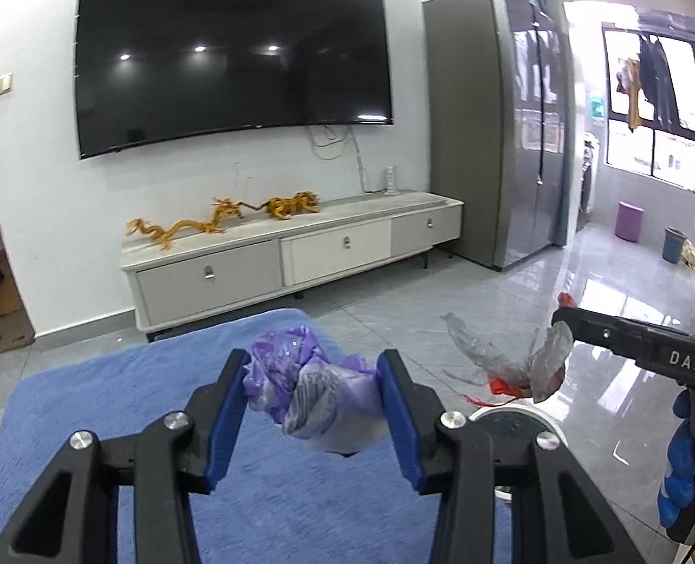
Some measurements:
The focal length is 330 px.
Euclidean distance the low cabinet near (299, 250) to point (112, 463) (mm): 1359
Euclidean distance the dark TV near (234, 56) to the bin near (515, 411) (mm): 1561
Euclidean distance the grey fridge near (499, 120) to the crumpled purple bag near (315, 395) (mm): 1905
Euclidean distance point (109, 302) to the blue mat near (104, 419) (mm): 1163
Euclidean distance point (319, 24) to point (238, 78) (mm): 507
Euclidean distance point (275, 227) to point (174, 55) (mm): 859
